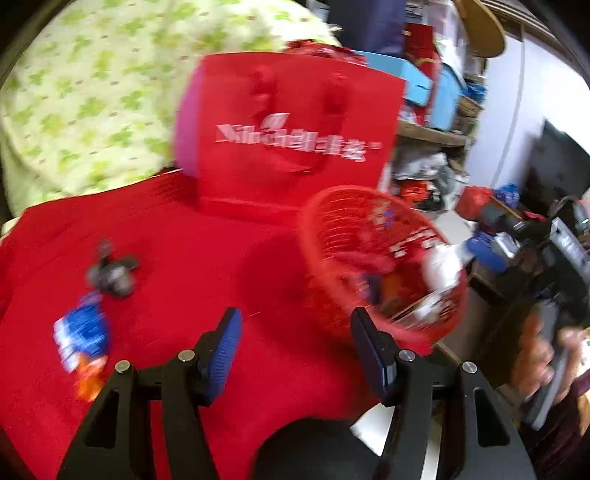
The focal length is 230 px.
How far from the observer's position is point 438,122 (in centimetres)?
73.4

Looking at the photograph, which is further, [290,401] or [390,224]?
[390,224]

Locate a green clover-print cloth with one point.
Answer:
[85, 96]

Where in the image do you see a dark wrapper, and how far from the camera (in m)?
(110,273), 0.260 m

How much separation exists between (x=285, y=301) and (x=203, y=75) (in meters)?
0.402

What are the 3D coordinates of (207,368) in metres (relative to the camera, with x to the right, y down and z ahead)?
(-0.031, 0.042, 0.070)

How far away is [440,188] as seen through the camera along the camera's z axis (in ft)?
3.970

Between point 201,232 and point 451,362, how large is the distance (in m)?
0.714

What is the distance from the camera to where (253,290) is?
1.112ft

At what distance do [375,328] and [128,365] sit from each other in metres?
0.104

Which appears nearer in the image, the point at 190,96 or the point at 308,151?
the point at 308,151

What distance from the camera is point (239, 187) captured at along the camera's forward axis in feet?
1.333

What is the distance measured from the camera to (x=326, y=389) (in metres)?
0.246

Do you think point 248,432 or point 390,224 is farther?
point 390,224

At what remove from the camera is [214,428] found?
190mm

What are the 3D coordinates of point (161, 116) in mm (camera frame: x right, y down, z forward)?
(-534, -545, 668)

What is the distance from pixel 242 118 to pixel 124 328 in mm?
381

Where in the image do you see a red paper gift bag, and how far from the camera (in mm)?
(291,136), 338 mm

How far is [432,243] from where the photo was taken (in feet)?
1.006

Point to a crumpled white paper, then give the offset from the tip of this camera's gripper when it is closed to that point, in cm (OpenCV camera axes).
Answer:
(442, 266), offset (17.1, -1.9, 9.1)

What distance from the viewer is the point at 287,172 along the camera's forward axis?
0.380 metres

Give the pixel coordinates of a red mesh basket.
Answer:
(309, 236)

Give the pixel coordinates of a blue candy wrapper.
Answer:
[83, 336]
